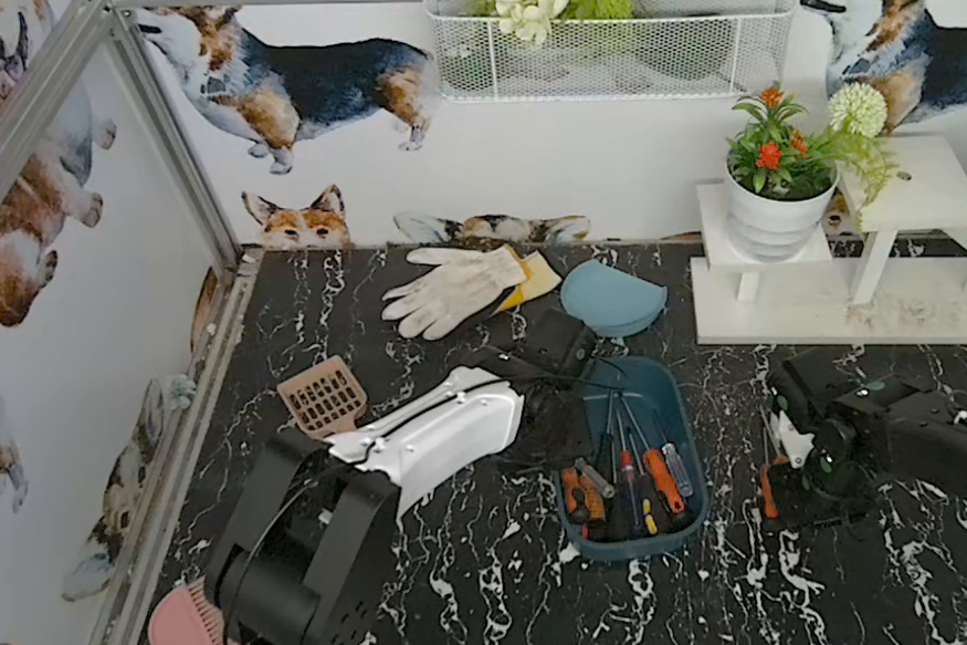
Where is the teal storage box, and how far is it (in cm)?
(662, 403), 101.7 cm
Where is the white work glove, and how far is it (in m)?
(458, 282), 1.174 m
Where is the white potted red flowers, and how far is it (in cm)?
(780, 189), 95.6 cm
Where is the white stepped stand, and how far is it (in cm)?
(906, 261), 123.5 cm
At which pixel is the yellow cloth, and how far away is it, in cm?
(537, 278), 119.1 cm
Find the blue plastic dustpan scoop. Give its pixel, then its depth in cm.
(609, 301), 117.5 cm
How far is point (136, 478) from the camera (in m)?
1.023
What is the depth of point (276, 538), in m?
0.529
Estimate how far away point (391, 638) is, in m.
0.875
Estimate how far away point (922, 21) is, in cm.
102.1
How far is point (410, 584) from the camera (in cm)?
91.4
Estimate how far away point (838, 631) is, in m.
0.875
